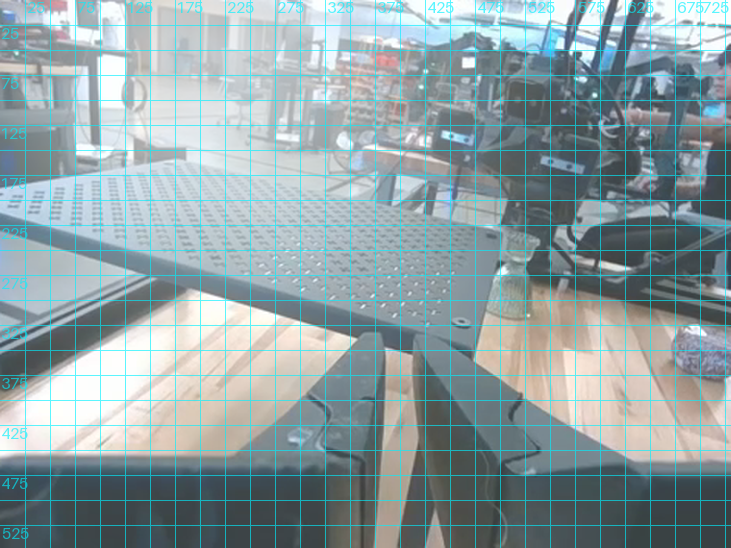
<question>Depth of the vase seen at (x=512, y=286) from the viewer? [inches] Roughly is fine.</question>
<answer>~23 inches</answer>
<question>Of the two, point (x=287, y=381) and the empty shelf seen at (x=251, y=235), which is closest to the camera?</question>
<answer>the empty shelf seen at (x=251, y=235)</answer>
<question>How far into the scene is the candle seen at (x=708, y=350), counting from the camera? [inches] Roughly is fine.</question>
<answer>~20 inches</answer>
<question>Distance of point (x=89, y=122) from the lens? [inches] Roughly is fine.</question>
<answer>~119 inches</answer>
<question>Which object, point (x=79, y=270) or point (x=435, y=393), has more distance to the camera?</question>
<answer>point (x=79, y=270)</answer>
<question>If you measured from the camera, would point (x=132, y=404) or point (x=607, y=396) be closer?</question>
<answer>point (x=132, y=404)</answer>
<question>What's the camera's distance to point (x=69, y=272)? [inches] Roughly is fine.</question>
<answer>~90 inches</answer>
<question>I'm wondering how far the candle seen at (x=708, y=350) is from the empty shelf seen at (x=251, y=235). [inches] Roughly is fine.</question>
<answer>~19 inches</answer>
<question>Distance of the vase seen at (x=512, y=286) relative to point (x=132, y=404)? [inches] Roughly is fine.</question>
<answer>~16 inches</answer>
